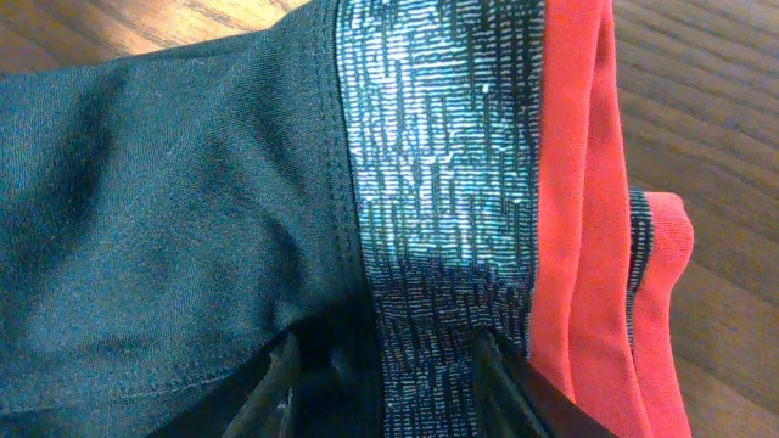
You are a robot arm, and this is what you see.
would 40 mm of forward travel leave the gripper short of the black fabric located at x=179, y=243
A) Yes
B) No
B)
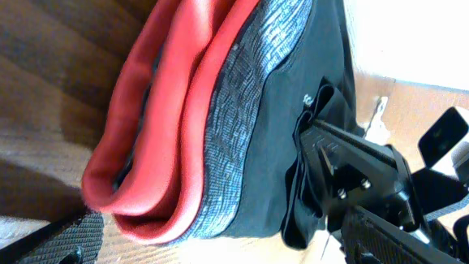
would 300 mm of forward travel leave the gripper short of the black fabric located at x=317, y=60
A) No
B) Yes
A)
